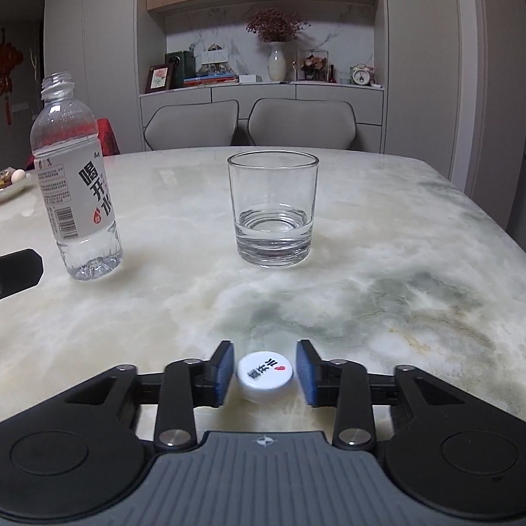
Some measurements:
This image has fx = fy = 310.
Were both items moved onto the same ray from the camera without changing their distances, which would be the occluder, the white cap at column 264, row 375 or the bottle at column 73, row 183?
the white cap
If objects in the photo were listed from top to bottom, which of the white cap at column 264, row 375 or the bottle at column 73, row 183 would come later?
the white cap
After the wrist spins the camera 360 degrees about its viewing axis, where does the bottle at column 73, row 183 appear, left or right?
left
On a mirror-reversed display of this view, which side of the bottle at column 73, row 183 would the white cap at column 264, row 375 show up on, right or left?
left
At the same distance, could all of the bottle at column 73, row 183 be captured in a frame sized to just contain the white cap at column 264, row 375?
no
